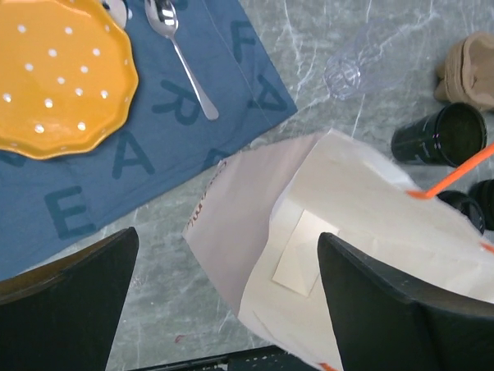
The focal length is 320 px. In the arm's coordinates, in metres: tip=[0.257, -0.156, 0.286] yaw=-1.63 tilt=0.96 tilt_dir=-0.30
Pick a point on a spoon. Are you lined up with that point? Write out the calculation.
Spoon: pixel (161, 14)
Going straight down, the gripper lands at: (165, 219)
Gap right in the picture: about -0.014 m
Gap up in the picture: about 0.249 m
Picture right, in the arm's axes = (cos(yaw), sin(yaw)) = (cos(-1.63), sin(-1.63)) = (-0.059, -0.998)
Picture up, in the arm's axes = (-sin(yaw), cos(yaw)) = (0.998, -0.059)
Move = gap right * picture right + gap up * picture up = -0.014 * (-0.059, -0.998) + 0.249 * (0.998, -0.059) = (0.249, -0.001) m
New position = tip + move = (0.257, -0.156) + (0.249, -0.001) = (0.506, -0.157) m
Length of the move = sqrt(0.249^2 + (-0.001)^2) = 0.249 m
Lined up (within 0.02 m)? 0.249 >= 0.02, so no
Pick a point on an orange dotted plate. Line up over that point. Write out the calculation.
Orange dotted plate: pixel (58, 78)
Going straight down, the gripper lands at: (165, 219)
Gap right in the picture: about -0.125 m
Gap up in the picture: about 0.160 m
Picture right, in the arm's axes = (cos(yaw), sin(yaw)) = (cos(-1.63), sin(-1.63)) = (-0.059, -0.998)
Picture up, in the arm's axes = (-sin(yaw), cos(yaw)) = (0.998, -0.059)
Move = gap right * picture right + gap up * picture up = -0.125 * (-0.059, -0.998) + 0.160 * (0.998, -0.059) = (0.167, 0.115) m
New position = tip + move = (0.257, -0.156) + (0.167, 0.115) = (0.424, -0.041) m
Length of the move = sqrt(0.167^2 + 0.115^2) = 0.203 m
Lined up before the move (within 0.02 m)? 0.203 >= 0.02, so no
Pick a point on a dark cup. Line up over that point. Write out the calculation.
Dark cup: pixel (447, 137)
Going straight down, the gripper lands at: (165, 219)
Gap right in the picture: about 0.361 m
Gap up in the picture: about 0.115 m
Picture right, in the arm's axes = (cos(yaw), sin(yaw)) = (cos(-1.63), sin(-1.63)) = (-0.059, -0.998)
Picture up, in the arm's axes = (-sin(yaw), cos(yaw)) = (0.998, -0.059)
Move = gap right * picture right + gap up * picture up = 0.361 * (-0.059, -0.998) + 0.115 * (0.998, -0.059) = (0.093, -0.367) m
New position = tip + move = (0.257, -0.156) + (0.093, -0.367) = (0.350, -0.523) m
Length of the move = sqrt(0.093^2 + (-0.367)^2) = 0.379 m
Lined up before the move (within 0.02 m)? 0.379 >= 0.02, so no
